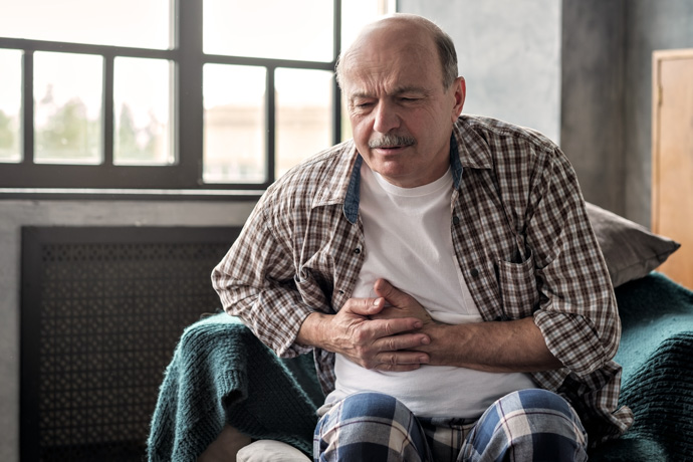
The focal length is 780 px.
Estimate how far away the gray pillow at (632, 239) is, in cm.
203.1
